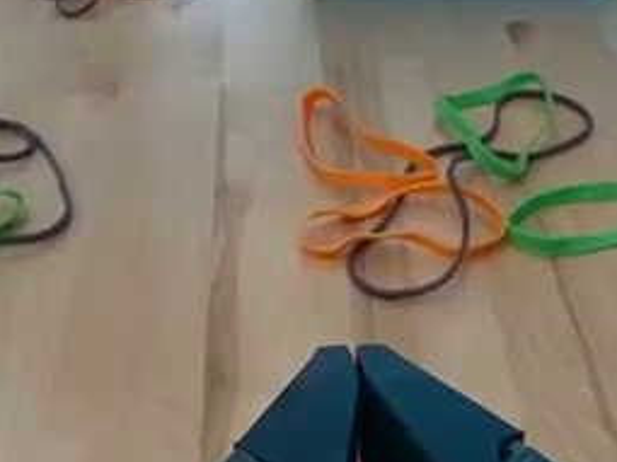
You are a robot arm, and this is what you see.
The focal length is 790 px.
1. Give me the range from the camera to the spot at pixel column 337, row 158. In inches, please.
Approx. 12.7 in.
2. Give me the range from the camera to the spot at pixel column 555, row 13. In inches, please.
Approx. 16.4 in.
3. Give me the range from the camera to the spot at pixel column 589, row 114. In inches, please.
Approx. 13.5 in.
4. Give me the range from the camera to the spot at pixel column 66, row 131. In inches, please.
Approx. 13.2 in.
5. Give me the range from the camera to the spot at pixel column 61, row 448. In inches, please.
Approx. 8.7 in.
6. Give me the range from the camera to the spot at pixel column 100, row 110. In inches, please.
Approx. 13.7 in.
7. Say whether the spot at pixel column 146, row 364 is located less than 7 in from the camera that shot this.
No.
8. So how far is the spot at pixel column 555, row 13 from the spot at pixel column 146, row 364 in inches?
Approx. 11.5 in.
